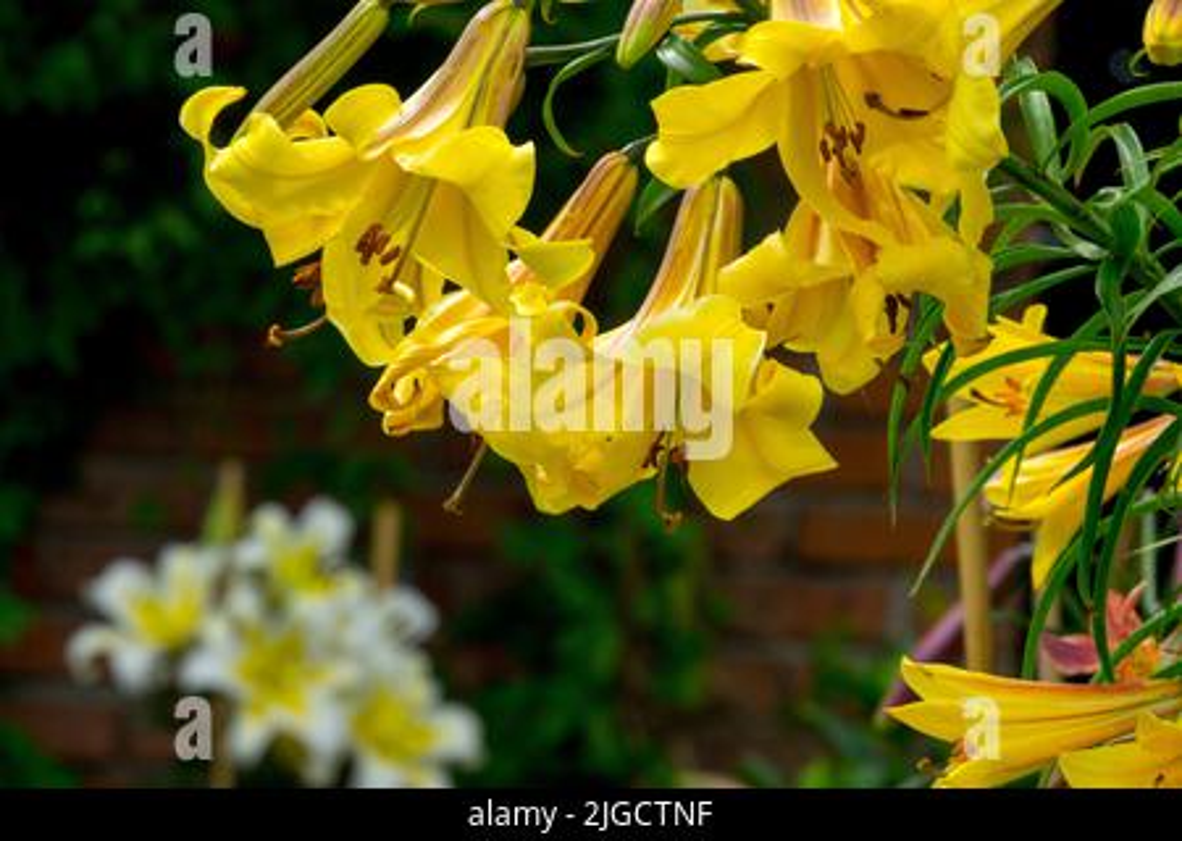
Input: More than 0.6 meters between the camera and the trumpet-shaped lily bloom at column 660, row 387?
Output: yes
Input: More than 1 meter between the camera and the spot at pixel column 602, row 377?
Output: yes
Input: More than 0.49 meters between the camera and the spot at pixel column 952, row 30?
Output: yes
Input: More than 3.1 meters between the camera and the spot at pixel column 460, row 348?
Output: no
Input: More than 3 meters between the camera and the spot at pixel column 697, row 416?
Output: no
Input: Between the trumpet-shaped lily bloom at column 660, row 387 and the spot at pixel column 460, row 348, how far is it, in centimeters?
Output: 8.6 centimeters
